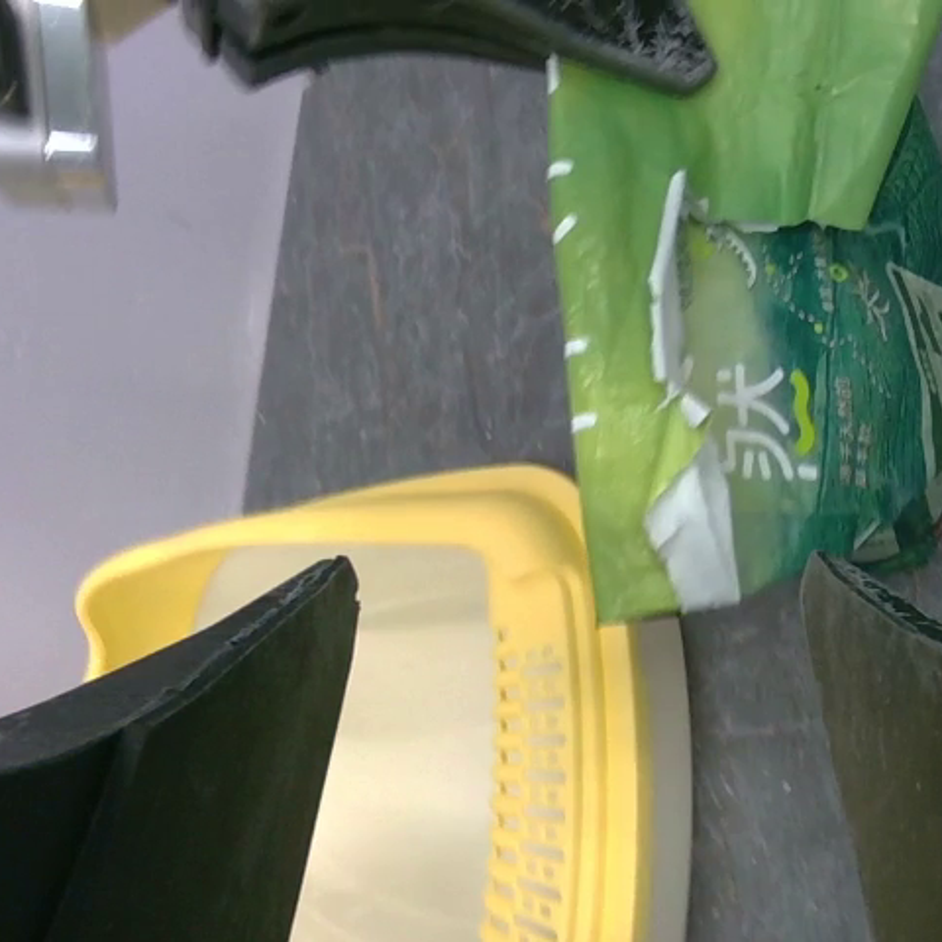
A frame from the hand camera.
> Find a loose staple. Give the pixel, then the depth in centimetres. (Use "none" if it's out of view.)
none
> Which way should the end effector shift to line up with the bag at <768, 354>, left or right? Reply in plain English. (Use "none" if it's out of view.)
Pretty sure it's right.
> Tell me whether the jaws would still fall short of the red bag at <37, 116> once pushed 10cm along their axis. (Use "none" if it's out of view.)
none
